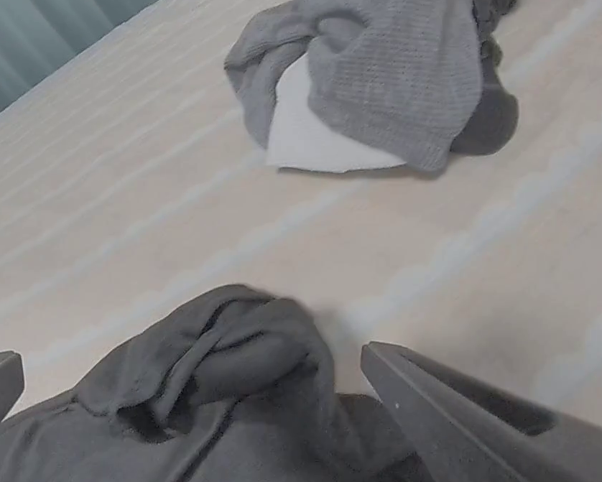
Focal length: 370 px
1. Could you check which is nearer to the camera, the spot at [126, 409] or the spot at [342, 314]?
spot at [126, 409]
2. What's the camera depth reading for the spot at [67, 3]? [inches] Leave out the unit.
35.4
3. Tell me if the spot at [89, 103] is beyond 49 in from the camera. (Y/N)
N
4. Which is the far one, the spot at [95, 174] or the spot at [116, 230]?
spot at [95, 174]
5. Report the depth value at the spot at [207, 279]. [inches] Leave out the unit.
9.1
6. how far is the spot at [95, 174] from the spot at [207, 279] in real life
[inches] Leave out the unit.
9.0
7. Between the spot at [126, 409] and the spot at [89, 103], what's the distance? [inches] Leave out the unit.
21.0
